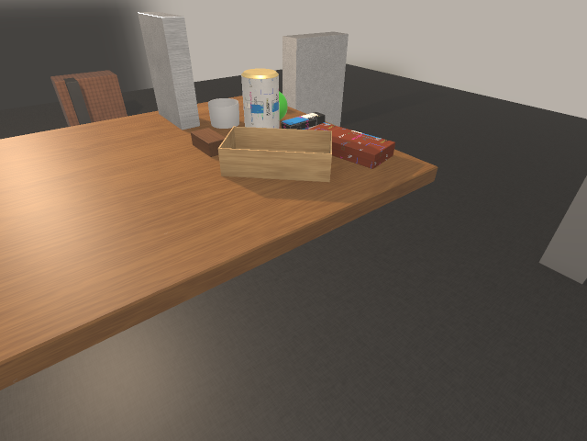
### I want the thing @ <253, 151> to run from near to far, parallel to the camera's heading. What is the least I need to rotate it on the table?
85 degrees.

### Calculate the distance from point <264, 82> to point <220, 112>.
15 centimetres.

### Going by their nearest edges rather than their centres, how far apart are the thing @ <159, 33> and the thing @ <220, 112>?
2 centimetres.

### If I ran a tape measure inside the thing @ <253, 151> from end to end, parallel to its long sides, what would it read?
17 centimetres.

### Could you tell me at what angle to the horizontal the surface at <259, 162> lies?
90 degrees.

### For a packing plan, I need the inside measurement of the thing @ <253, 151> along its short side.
9 centimetres.

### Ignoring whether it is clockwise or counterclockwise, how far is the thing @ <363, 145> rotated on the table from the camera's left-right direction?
40 degrees.

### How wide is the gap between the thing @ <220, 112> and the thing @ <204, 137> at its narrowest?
7 centimetres.

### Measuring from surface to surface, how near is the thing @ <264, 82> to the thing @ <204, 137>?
5 centimetres.

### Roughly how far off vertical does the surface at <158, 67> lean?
0 degrees.

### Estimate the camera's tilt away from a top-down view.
55 degrees.

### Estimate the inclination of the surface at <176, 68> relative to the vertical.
1 degree.

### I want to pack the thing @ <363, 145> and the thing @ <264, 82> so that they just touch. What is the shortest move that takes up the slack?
5 centimetres.

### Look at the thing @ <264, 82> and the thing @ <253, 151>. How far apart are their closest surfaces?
4 centimetres.

